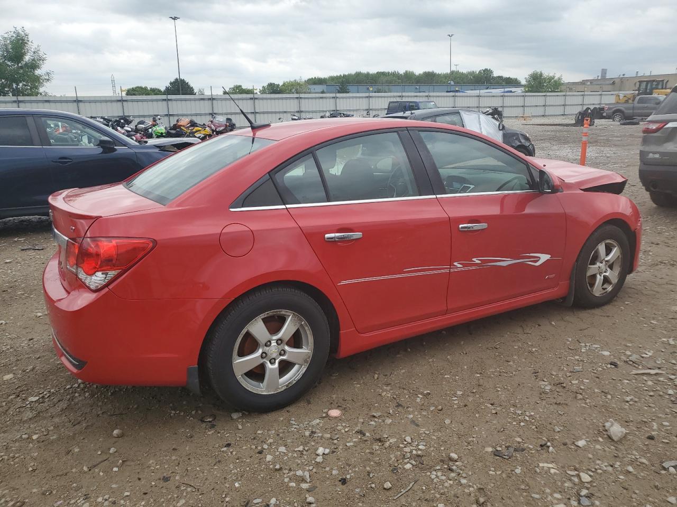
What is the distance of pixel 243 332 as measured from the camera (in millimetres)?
2822

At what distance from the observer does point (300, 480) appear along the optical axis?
2.52m

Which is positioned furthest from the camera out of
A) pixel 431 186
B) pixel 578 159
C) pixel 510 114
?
pixel 510 114

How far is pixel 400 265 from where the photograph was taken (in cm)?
329

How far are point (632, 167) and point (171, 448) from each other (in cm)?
1318

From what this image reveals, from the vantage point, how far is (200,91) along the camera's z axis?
155ft

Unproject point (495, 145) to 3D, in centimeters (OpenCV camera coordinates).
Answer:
(112, -77, 389)

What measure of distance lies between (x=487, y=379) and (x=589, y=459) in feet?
2.85

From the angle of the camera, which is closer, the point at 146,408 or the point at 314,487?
the point at 314,487

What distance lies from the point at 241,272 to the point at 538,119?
4784 centimetres

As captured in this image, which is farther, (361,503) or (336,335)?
(336,335)

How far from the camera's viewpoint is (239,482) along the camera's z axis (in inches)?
99.1

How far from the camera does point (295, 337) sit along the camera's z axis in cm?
306

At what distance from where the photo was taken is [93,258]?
8.56ft

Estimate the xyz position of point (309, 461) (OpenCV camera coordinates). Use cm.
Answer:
(-14, 102, 266)

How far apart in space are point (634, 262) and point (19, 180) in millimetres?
7216

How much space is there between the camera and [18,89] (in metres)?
47.2

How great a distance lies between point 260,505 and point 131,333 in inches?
39.6

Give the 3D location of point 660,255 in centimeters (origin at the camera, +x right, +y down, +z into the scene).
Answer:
(353, 2, 596)

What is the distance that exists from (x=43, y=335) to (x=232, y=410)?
77.7 inches

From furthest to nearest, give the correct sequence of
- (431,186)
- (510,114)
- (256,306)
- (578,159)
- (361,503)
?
(510,114) → (578,159) → (431,186) → (256,306) → (361,503)

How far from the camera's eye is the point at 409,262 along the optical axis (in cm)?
332
